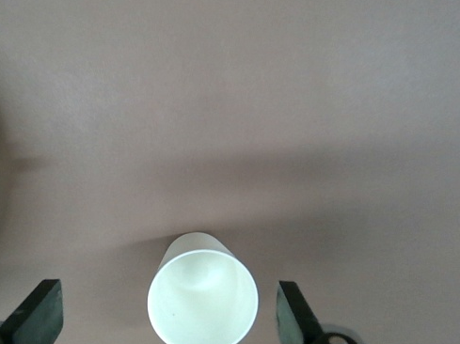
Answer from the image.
Sideways adjustment for the cup seen at <202, 297>? Round it. Answer in a sentence. -> The lateral offset of the cup seen at <202, 297> from the gripper fingertips is 0.02 m to the right.
Distance from the jaw tips to the cup seen at <202, 297> along the approach axis? Round it. Answer in a sentence. -> Ignoring sideways offset, the cup seen at <202, 297> is ahead of the fingertips along the gripper's pointing direction by 0.15 m.
